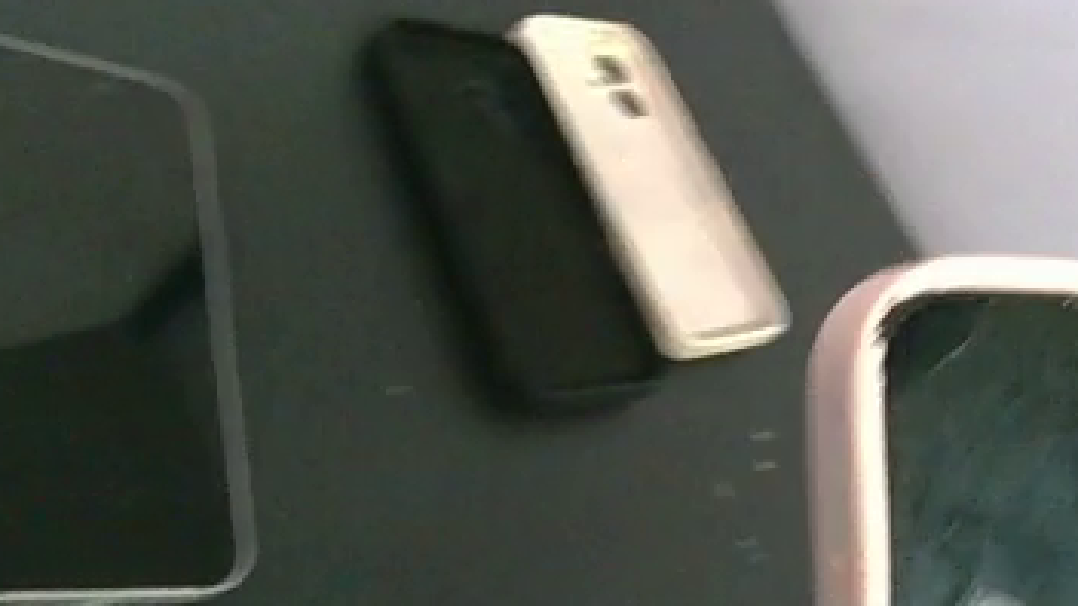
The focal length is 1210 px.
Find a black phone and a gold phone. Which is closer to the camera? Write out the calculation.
Black phone: at (479, 228), depth ≈ 40.2 cm
Gold phone: at (650, 191), depth ≈ 48.2 cm
Comparison: 40.2 < 48.2
Closer: black phone
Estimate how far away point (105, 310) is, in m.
0.291
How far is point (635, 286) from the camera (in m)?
0.442
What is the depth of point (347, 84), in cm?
39.7
